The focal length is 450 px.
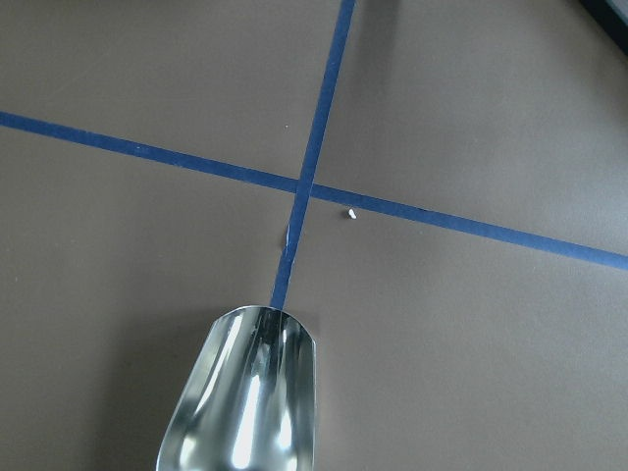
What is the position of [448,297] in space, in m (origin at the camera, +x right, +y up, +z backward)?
(0.097, -0.046, -0.329)

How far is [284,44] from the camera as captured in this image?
0.333m

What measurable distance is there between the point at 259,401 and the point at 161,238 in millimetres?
133

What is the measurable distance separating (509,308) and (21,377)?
35.2cm

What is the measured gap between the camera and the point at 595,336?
0.330 metres

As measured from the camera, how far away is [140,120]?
32.8 centimetres

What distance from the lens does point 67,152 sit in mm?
326

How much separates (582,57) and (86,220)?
0.383 metres

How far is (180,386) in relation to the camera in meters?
0.322

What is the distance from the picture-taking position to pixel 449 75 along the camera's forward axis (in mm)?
335

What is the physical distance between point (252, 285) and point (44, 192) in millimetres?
163

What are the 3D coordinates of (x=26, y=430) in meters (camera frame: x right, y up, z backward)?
(-0.203, -0.138, -0.318)

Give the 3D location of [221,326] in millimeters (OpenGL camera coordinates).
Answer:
(-64, -63, -309)

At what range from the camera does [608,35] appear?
33.9 cm

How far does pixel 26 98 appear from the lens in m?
0.327

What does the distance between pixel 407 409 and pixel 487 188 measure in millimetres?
170

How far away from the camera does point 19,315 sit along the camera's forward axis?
12.63 inches

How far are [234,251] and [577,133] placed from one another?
10.52 inches
